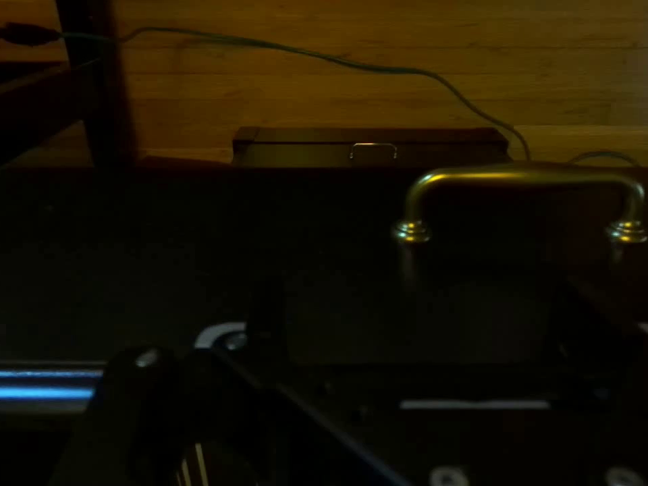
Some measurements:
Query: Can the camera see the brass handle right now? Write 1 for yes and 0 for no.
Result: 1
